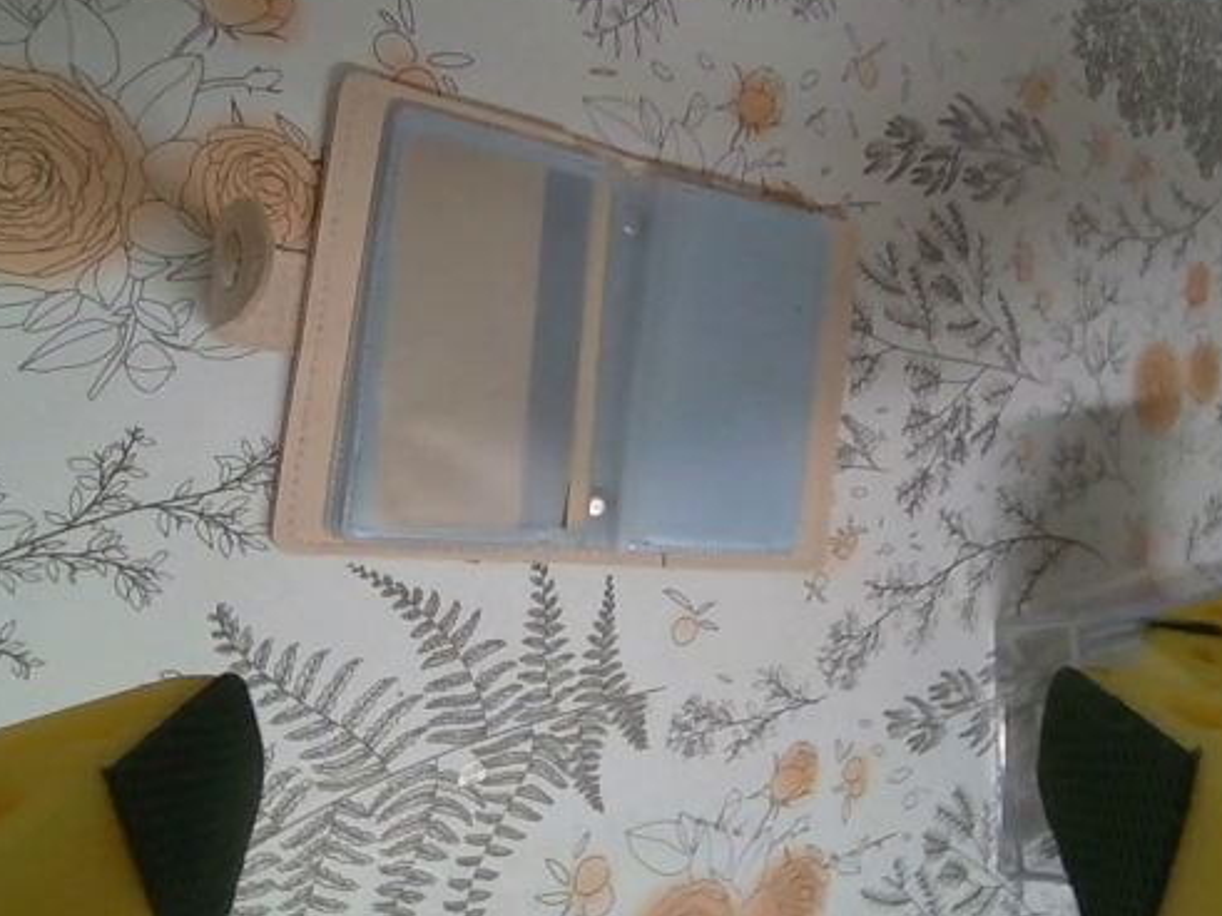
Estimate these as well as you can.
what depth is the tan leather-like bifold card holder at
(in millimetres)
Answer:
235 mm
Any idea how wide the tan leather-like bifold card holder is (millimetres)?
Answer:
102 mm
